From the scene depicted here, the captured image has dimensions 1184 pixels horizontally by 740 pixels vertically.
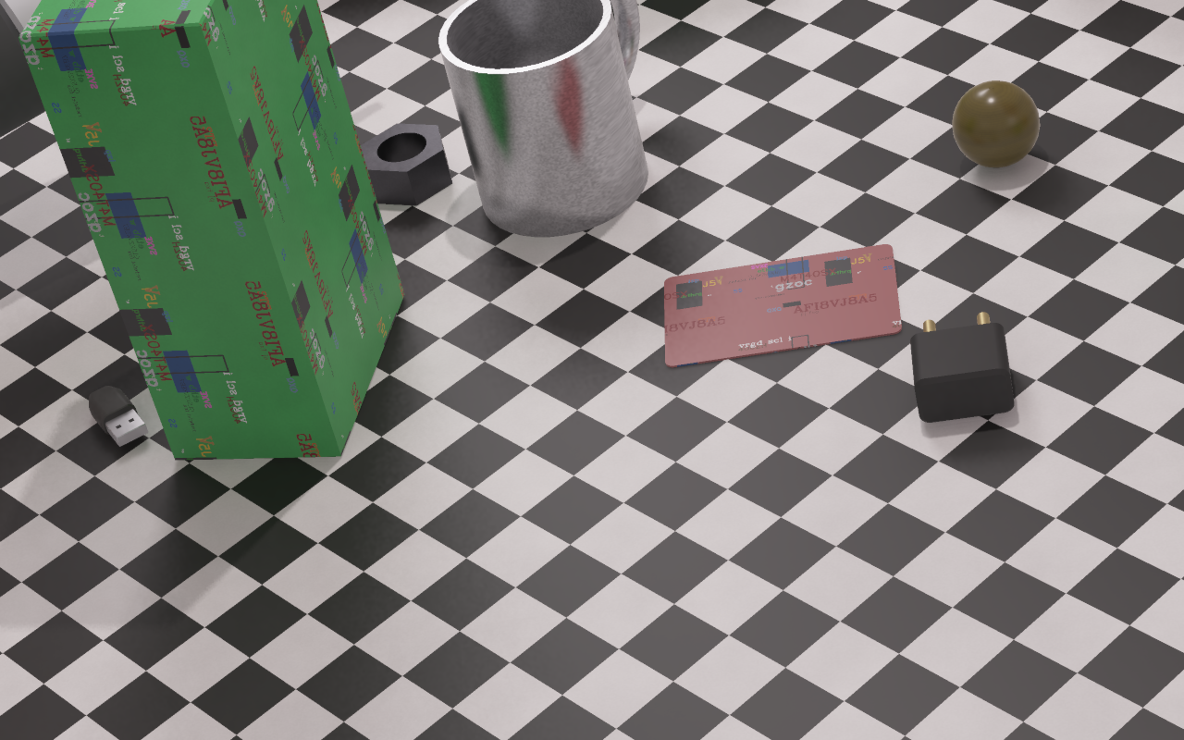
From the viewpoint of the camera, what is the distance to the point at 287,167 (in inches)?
40.81

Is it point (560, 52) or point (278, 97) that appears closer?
point (278, 97)

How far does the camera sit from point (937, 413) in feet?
3.364

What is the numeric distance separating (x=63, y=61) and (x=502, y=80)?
0.192m

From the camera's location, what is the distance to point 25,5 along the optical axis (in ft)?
3.766

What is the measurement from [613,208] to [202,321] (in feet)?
0.617

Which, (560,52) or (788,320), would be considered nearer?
(788,320)

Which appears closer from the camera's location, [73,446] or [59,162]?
[73,446]

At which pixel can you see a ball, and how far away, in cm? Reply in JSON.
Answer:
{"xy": [995, 124], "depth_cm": 111.6}

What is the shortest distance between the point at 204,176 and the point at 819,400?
0.745 feet

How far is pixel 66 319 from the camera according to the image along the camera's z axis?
1.183 metres

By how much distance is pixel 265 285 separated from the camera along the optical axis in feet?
3.391

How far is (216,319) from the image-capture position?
1.048 m

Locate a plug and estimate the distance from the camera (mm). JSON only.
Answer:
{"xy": [117, 414], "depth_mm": 1114}

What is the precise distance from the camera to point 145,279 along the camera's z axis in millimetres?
1043

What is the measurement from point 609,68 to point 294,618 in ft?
0.834

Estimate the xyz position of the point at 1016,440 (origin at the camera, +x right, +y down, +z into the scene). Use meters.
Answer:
(0.143, 0.024, 1.014)

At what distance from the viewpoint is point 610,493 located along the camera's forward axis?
1.034 metres

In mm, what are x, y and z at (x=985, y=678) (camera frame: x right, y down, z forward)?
(122, 95, 929)
